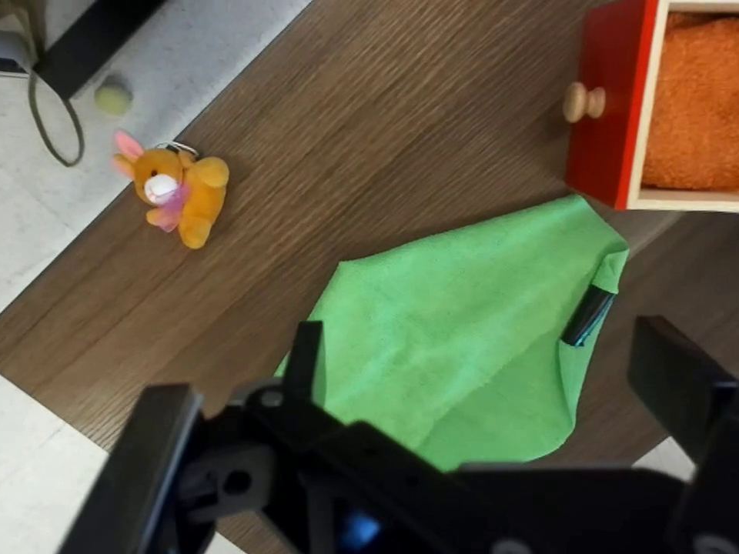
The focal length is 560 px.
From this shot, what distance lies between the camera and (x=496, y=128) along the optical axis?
0.386 metres

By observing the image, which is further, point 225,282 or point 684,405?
point 225,282

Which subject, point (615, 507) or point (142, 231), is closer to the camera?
point (615, 507)

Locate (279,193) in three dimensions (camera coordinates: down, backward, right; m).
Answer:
(-0.058, -0.392, -0.062)

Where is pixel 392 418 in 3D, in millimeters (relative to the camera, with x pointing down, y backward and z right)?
(115, -456, 19)

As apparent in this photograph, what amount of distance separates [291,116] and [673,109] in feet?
0.784

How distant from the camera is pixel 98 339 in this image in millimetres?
417

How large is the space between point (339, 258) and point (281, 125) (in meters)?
0.101

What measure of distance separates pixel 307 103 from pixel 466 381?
0.243 m

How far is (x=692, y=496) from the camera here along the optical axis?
77 mm

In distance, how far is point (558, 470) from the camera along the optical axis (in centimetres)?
9.5

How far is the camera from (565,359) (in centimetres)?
43.9

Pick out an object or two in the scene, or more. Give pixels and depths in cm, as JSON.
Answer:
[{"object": "orange cloth", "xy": [727, 107], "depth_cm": 33.4}, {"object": "small orange plush toy", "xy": [195, 197], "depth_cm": 36.0}, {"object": "red-fronted drawer", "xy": [607, 101], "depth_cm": 32.3}]

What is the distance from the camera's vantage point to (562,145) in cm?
39.3

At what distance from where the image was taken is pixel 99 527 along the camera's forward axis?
0.269 ft

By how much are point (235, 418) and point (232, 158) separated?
0.967 ft

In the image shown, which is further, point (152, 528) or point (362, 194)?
point (362, 194)

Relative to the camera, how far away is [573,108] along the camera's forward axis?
34.4 cm
